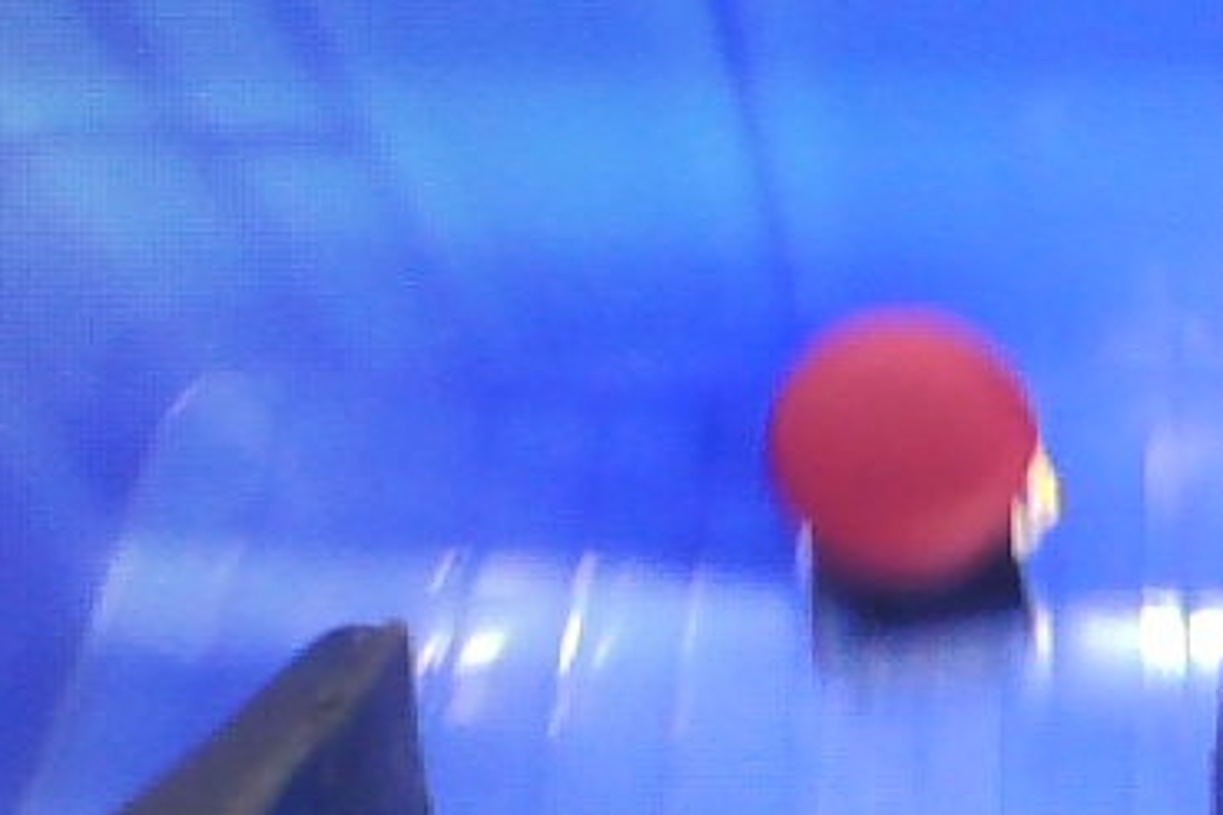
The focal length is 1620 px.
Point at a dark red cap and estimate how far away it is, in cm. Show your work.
Location: (903, 442)
Endpoints: (858, 571), (943, 317)
Span in pixels = sqrt((943 - 858)^2 + (571 - 317)^2) = 268 px
True span ≈ 3.8 cm
Distance from the camera = focal length * true span / span in pixels = 1620 * 3.8 / 268 = 23.0 cm
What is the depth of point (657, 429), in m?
0.308
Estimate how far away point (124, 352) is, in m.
0.302
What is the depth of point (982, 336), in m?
0.287
